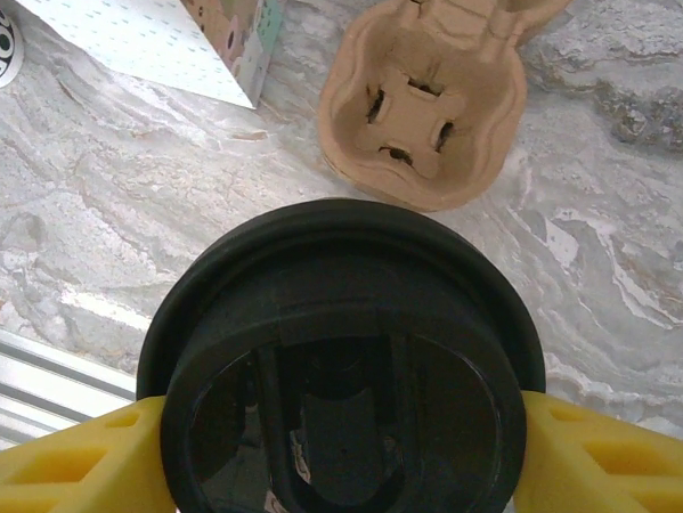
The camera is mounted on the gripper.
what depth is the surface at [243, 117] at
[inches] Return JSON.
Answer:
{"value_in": 12.6}
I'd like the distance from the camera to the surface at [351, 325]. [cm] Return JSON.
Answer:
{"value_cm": 7.2}
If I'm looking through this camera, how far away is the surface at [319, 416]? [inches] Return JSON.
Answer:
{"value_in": 3.1}
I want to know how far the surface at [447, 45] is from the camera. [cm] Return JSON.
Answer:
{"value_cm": 24.4}
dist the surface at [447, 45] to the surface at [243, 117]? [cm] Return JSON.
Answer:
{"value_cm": 15.0}
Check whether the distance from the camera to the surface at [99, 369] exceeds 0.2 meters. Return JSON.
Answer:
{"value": true}
